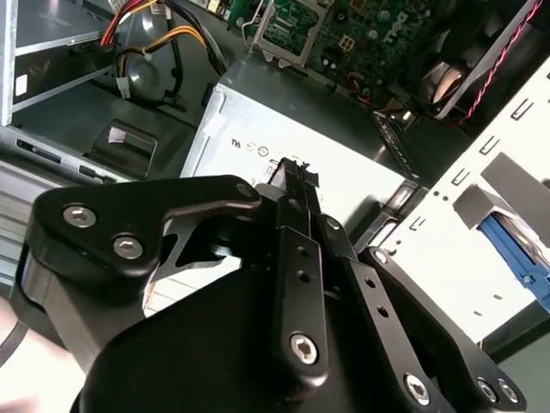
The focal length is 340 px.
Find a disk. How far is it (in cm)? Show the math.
Position in the image: (520, 259)
Edges: (511, 270), (538, 249)
Apparent size = sqrt((538 - 511)**2 + (270 - 249)**2) = 34 px
True size ~ 3.3 cm
Depth = focal length * true size / apparent size = 340 * 3.3 / 34 = 33.0 cm
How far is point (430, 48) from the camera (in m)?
0.250
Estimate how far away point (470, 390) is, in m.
0.077
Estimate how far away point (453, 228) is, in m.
0.422
